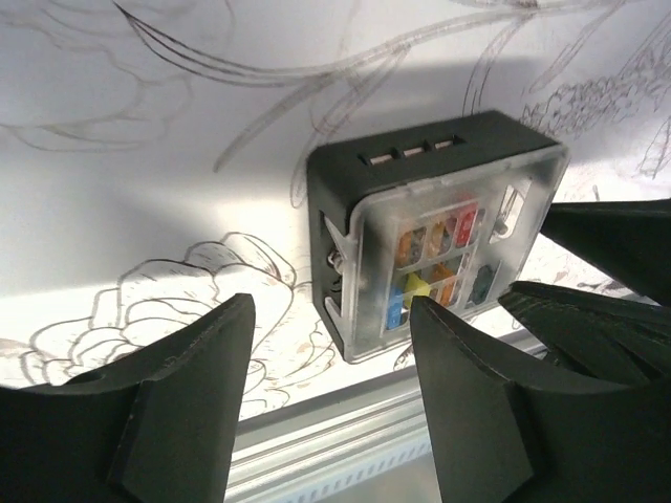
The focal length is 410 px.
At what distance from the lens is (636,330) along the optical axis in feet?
0.433

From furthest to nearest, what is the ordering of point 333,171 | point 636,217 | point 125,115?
1. point 636,217
2. point 333,171
3. point 125,115

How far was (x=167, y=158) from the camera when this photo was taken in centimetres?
12.1

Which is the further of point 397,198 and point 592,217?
point 592,217

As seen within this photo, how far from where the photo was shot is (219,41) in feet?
0.354

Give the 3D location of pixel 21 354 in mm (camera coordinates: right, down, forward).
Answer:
(-109, 35, 141)

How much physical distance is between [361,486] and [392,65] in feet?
1.195

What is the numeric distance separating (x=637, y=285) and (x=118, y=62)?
0.701 ft

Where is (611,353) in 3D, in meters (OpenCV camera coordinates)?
(0.098, 0.036, 0.145)

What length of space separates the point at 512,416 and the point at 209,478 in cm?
7.4

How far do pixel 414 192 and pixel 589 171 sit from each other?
15.6 cm

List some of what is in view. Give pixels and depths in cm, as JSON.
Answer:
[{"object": "box", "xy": [441, 236], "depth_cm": 14.4}]

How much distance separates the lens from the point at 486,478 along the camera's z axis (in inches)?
2.95

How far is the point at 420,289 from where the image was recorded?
157 mm

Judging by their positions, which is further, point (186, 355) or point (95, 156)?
point (95, 156)

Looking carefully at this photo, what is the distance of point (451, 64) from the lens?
144 mm

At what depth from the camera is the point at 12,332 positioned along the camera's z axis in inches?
5.28

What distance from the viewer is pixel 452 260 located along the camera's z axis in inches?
6.14
